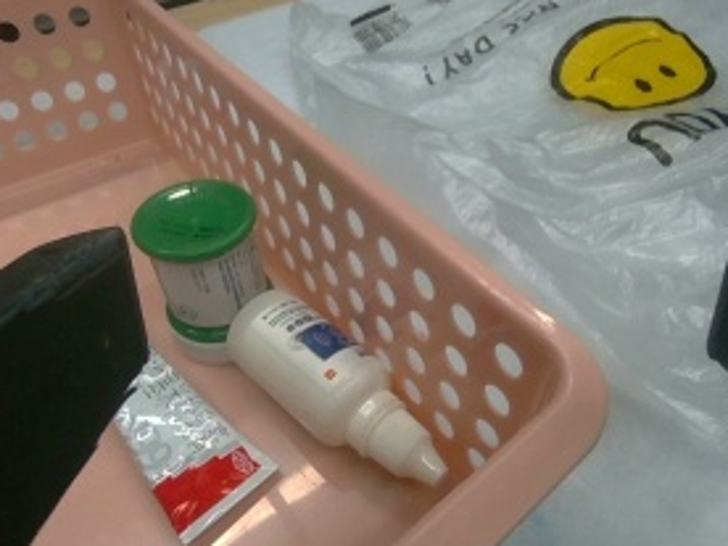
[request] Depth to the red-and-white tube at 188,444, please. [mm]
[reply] 179 millimetres, roughly.
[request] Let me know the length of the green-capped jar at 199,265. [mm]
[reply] Looks like 47 millimetres.
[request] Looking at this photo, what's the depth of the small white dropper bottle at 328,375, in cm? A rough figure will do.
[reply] Maybe 17 centimetres.
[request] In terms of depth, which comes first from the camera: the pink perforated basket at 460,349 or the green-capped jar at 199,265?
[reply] Looks like the pink perforated basket.
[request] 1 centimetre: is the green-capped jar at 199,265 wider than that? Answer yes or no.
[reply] yes
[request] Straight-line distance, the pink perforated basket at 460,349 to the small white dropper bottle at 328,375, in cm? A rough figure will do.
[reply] Estimated: 5 centimetres.
